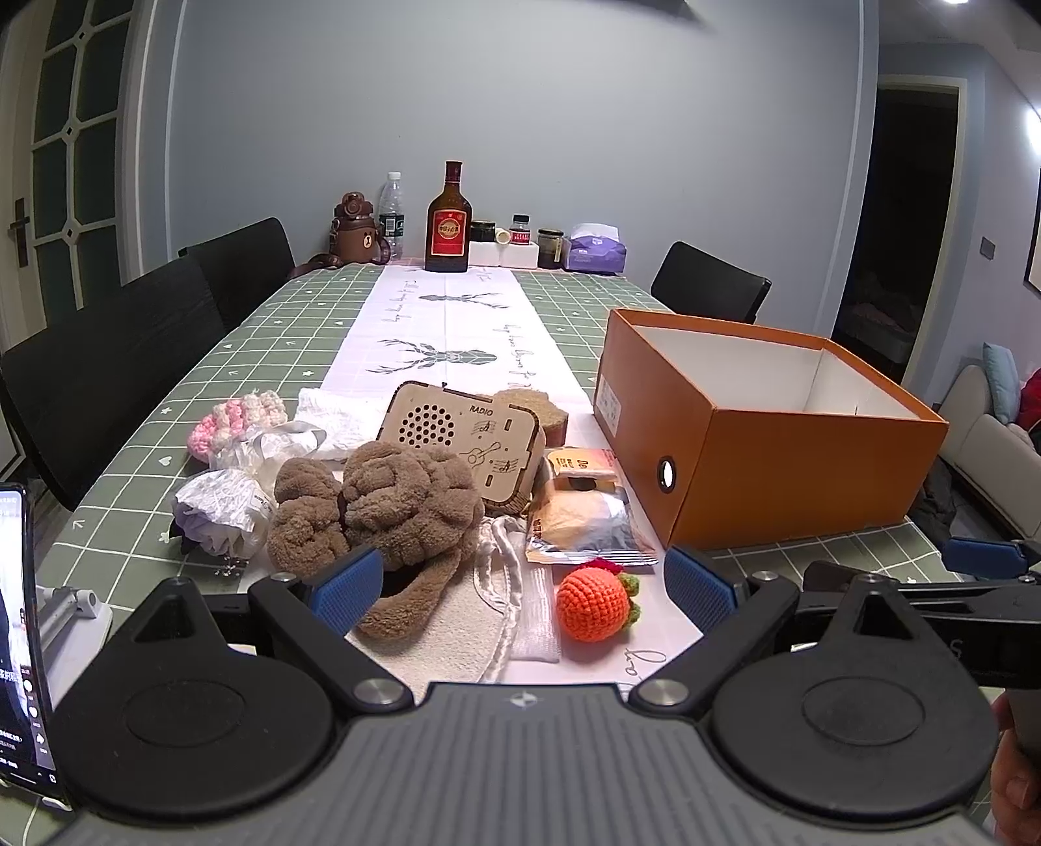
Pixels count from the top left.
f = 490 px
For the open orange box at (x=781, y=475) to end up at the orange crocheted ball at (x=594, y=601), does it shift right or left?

left

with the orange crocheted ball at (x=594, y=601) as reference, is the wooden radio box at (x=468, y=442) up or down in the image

up

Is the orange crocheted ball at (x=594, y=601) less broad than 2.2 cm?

No.

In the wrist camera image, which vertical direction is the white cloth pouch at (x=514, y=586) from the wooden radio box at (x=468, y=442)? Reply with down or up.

down

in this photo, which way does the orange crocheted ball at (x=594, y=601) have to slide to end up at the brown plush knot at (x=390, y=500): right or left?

left

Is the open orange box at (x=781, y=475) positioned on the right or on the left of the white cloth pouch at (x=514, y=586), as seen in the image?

right

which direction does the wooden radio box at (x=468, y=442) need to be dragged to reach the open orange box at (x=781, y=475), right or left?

right

